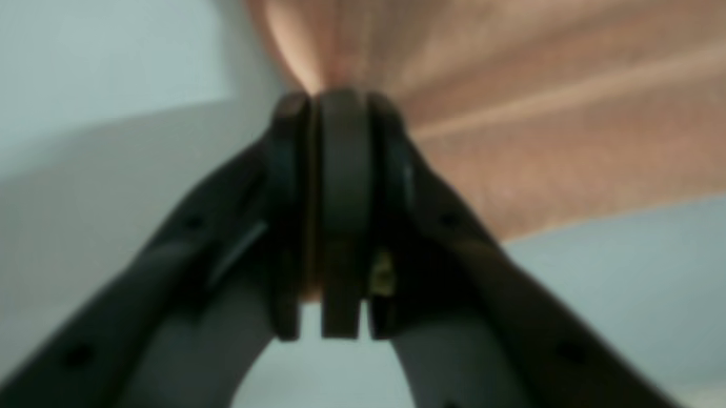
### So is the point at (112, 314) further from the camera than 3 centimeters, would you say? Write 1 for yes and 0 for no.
1

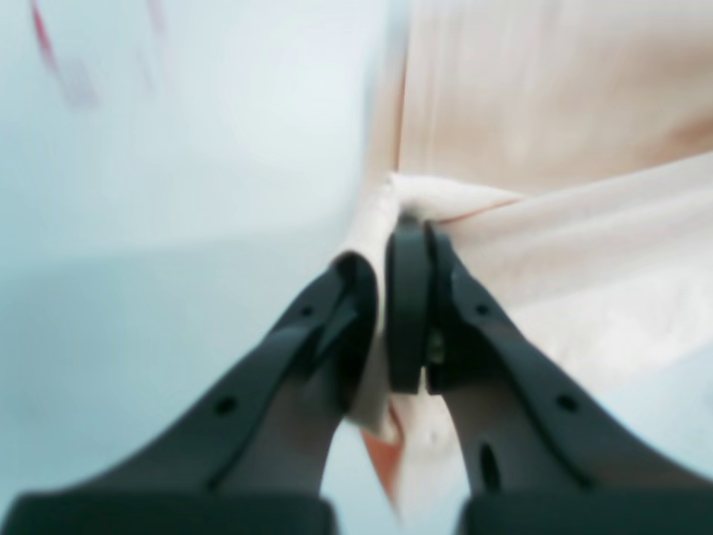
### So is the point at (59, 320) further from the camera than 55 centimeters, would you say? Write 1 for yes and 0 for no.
0

